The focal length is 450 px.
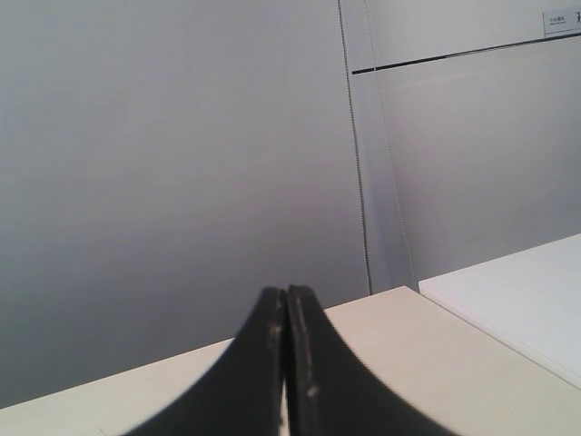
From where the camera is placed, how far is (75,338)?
85.4cm

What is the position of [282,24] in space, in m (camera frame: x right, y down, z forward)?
(-0.013, -0.328, 0.849)

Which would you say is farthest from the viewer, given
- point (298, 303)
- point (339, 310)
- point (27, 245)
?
point (27, 245)

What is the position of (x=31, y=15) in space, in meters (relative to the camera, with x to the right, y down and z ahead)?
(-0.424, -0.301, 0.741)

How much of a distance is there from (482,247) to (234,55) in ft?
2.241

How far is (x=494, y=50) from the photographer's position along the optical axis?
948 millimetres

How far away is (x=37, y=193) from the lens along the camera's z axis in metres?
0.789

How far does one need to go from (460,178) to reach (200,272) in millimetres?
592

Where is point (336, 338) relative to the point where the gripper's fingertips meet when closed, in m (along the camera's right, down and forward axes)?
(0.010, -0.004, -0.030)

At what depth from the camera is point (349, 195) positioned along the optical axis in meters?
0.946

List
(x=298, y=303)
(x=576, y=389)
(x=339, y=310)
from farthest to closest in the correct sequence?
(x=339, y=310) → (x=576, y=389) → (x=298, y=303)

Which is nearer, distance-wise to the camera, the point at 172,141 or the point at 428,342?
the point at 428,342

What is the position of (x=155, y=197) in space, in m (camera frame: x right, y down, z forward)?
(-0.251, -0.003, 0.842)

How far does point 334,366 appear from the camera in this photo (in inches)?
3.10

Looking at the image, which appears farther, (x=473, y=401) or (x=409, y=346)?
(x=409, y=346)

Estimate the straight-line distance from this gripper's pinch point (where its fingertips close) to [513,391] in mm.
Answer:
440

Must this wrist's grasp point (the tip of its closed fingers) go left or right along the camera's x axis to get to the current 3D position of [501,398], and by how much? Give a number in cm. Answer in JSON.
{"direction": "right", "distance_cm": 21.3}

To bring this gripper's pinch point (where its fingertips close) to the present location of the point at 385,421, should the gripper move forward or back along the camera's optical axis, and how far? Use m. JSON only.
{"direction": "back", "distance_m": 0.058}

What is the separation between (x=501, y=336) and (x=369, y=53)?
1.908ft

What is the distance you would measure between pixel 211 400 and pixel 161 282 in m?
0.850

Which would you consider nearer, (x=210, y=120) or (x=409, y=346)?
(x=409, y=346)

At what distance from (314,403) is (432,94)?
0.953m

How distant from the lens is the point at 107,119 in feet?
2.616

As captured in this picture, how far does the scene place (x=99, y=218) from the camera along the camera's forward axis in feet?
2.701

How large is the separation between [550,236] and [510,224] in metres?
0.097

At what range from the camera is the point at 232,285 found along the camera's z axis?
913 millimetres

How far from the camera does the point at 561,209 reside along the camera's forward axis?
40.23 inches
